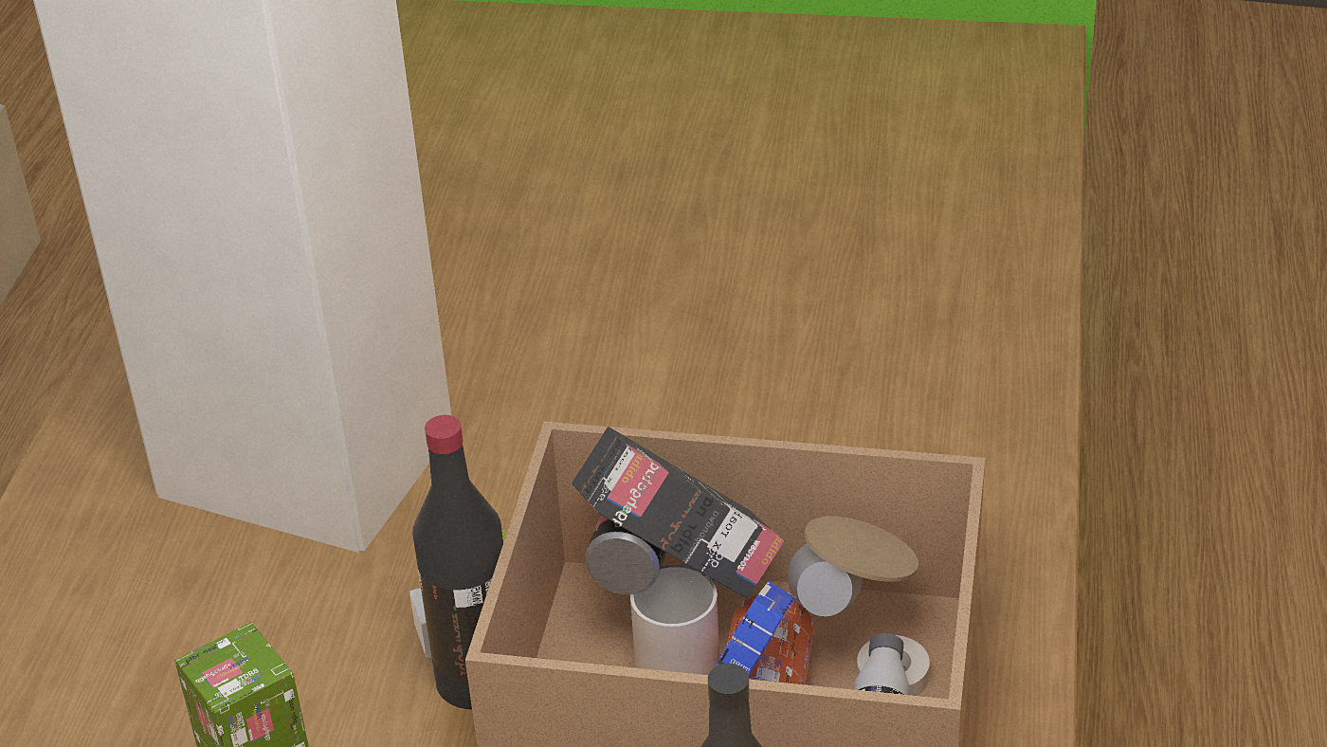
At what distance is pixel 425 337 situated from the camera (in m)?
2.215

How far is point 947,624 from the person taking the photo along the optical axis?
208.0 centimetres

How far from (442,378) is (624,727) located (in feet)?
1.760

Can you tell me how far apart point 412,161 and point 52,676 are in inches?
22.73

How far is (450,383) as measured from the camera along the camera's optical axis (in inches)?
93.92

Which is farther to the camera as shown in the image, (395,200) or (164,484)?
(164,484)

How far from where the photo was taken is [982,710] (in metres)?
2.002

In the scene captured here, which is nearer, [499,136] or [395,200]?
[395,200]

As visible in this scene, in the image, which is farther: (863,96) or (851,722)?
(863,96)

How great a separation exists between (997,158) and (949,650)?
802 millimetres

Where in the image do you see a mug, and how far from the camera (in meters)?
(677, 606), 2.045 meters

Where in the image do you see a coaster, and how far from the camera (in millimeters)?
(861, 549), 1973 millimeters

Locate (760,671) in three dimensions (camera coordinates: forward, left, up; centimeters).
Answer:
(194.4, -8.3, -25.5)

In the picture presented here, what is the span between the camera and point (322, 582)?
2162mm

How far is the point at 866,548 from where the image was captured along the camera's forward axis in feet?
6.489

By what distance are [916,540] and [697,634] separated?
0.236 meters

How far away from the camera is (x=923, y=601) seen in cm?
210.4

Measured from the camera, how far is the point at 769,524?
2.088 metres

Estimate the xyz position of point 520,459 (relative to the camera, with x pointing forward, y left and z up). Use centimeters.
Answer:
(228.7, 14.4, -8.6)
